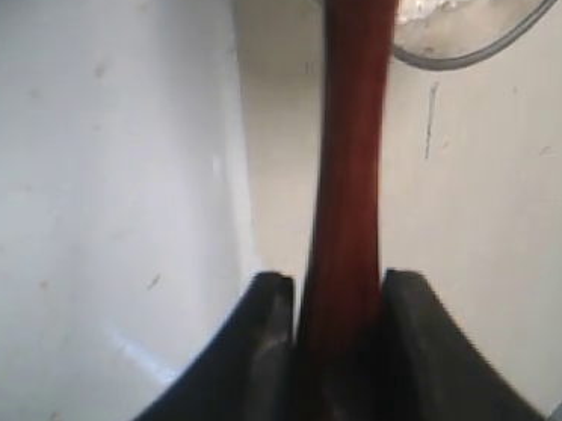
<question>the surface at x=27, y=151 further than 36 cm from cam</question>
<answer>nope</answer>
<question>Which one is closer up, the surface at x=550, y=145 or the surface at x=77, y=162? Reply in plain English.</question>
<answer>Checking the surface at x=550, y=145 against the surface at x=77, y=162, the one with less depth is the surface at x=77, y=162.</answer>
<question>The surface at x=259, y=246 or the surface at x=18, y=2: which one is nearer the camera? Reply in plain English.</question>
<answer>In the depth comparison of the surface at x=259, y=246 and the surface at x=18, y=2, the closer one is the surface at x=18, y=2.</answer>
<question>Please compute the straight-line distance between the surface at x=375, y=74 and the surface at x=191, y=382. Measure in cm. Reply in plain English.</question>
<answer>Measured in 3D, the distance from the surface at x=375, y=74 to the surface at x=191, y=382 is 4.3 cm.</answer>
